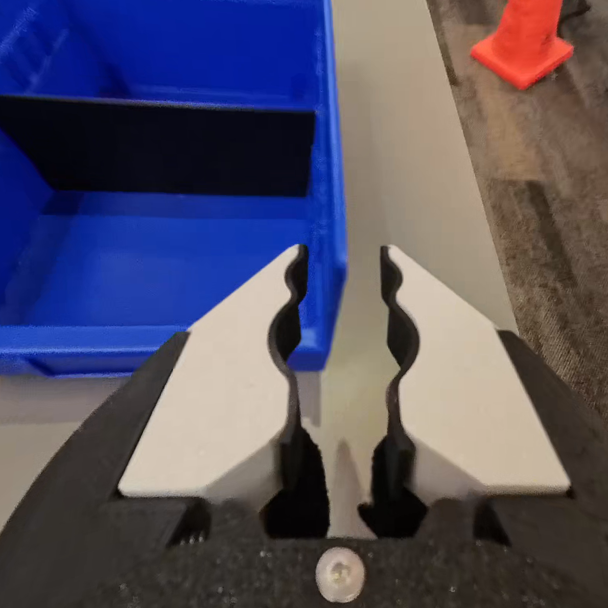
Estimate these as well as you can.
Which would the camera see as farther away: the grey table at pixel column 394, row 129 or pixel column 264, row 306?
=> the grey table at pixel column 394, row 129
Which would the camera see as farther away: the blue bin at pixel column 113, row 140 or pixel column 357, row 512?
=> the blue bin at pixel column 113, row 140
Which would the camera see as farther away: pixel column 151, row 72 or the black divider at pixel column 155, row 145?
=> pixel column 151, row 72
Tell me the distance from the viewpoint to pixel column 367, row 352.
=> 25.6 centimeters
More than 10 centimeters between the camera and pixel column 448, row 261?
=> yep
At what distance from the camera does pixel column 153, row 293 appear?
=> 27.6 centimeters
